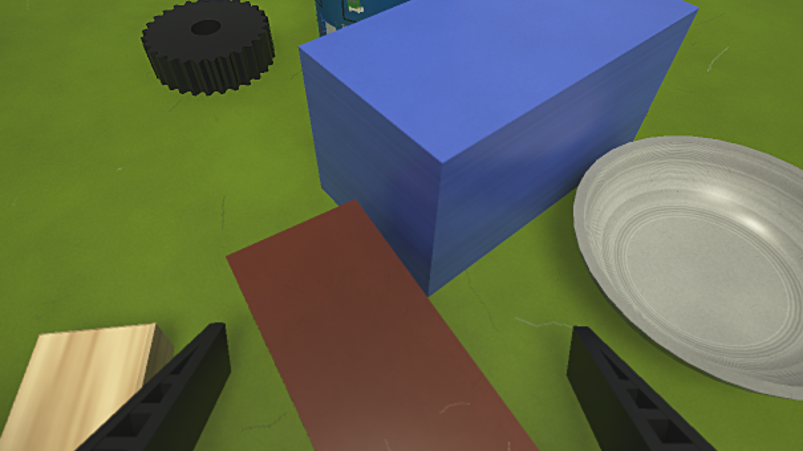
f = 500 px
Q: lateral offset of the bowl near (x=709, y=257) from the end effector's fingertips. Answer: 97 mm to the right
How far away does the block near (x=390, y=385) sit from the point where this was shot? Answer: 106 mm
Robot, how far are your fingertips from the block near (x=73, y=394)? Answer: 77 mm
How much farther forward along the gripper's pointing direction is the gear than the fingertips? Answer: 106 mm
